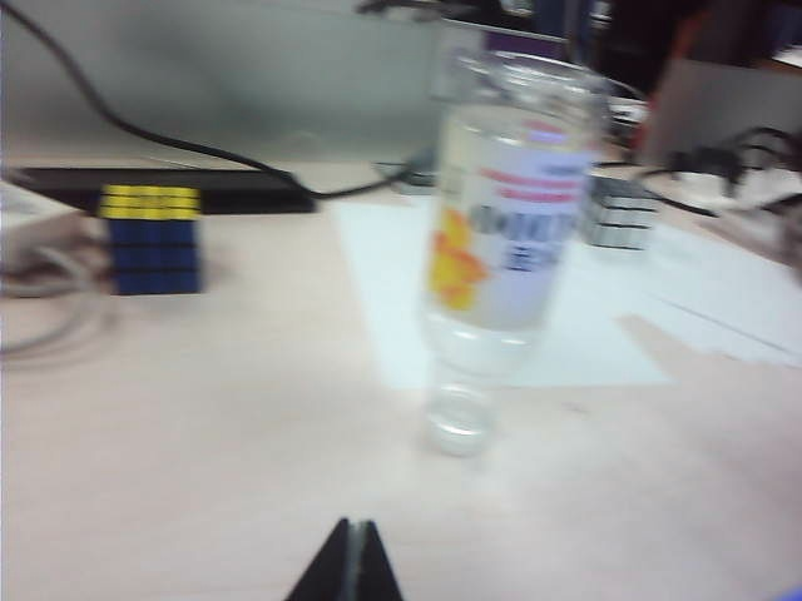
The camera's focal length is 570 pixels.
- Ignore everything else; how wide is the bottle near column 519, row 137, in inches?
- It's about 2.2 inches across.
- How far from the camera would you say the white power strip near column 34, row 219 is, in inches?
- Approximately 14.7 inches.
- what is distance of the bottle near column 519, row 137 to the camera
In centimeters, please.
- About 21.7 centimeters from the camera.
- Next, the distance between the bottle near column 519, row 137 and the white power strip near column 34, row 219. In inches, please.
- Roughly 12.9 inches in a straight line.
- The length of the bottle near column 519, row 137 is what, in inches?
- I make the bottle near column 519, row 137 about 7.7 inches.
